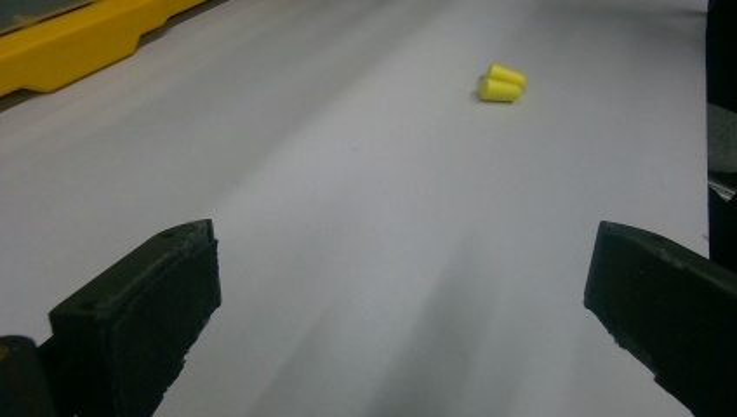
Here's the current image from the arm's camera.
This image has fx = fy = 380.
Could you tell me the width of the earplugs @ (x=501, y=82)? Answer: 24 millimetres wide.
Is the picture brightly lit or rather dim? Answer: It is rather dim, with soft shadows across the pale surface.
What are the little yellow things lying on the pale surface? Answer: They look like a pair of foam earplugs.
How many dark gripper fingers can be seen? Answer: There are two dark gripper fingers, one on each side.
